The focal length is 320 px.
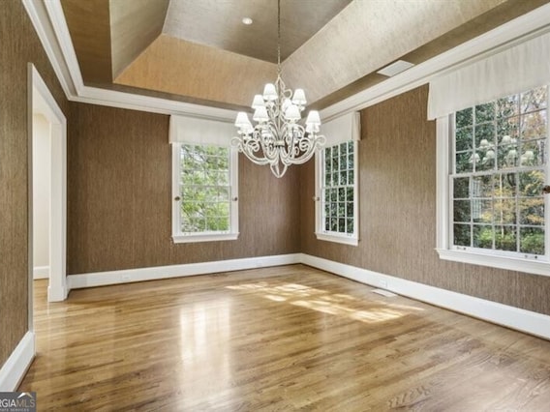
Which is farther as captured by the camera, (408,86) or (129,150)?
(129,150)

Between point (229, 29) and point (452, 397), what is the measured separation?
4.24 m

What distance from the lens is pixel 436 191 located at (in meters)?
3.75

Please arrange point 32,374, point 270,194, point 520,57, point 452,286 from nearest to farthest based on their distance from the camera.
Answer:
point 32,374 → point 520,57 → point 452,286 → point 270,194

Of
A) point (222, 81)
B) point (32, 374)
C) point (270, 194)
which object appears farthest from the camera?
point (270, 194)

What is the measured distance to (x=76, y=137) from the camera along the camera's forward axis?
4679 millimetres

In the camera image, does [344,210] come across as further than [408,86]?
Yes

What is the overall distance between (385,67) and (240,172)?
121 inches

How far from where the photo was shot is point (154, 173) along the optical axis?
516 cm

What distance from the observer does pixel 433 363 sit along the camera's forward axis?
2376 millimetres

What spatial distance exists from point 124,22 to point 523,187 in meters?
4.15

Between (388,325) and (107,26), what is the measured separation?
3.91 meters

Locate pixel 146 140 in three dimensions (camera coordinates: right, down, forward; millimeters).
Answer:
(-2031, -1039, 5112)

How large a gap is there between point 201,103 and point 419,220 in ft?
12.4

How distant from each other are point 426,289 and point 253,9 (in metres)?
3.85

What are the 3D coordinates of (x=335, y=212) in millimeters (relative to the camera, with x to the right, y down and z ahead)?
(1073, 110, 5572)

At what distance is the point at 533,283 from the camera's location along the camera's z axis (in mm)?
2866

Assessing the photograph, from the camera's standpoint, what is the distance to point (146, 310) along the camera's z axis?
367cm

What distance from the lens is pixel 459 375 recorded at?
7.22ft

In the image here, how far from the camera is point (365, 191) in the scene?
4826mm

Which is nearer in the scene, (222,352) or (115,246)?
(222,352)

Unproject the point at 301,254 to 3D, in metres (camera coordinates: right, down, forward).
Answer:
(0.54, 0.99, 6.40)

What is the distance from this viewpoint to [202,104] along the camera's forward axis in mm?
5306
